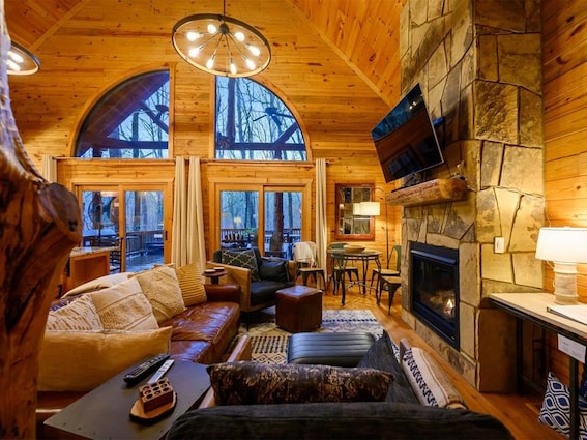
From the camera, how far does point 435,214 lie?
8.91 ft

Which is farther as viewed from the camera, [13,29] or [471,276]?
[13,29]

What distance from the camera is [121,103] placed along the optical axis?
551 centimetres

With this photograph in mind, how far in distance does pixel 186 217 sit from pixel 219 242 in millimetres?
747

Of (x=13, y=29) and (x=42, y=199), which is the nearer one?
(x=42, y=199)

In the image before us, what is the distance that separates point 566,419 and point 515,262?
1.00 metres

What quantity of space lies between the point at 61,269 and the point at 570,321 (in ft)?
7.47

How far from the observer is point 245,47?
2.97 meters

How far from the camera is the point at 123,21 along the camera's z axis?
5247mm

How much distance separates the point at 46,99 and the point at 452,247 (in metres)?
7.05

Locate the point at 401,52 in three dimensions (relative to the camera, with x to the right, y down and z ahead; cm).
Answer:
(142, -220, 355)

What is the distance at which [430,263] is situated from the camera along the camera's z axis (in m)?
2.88

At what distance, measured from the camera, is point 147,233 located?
17.9 ft

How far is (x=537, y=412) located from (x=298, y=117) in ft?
16.7

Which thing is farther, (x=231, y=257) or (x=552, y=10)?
(x=231, y=257)

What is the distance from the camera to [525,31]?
209 centimetres

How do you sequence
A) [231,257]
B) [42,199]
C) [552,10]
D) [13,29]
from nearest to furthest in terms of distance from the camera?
1. [42,199]
2. [552,10]
3. [231,257]
4. [13,29]

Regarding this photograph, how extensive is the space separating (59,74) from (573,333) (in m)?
7.70

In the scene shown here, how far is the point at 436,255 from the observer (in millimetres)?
2668

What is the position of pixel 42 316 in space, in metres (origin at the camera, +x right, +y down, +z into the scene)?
(-0.61, 0.24, 0.71)

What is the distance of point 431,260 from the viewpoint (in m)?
2.77

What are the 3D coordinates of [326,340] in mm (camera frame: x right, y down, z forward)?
(255, 899, 2061)

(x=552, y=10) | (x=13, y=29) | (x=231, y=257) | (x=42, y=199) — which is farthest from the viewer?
(x=13, y=29)
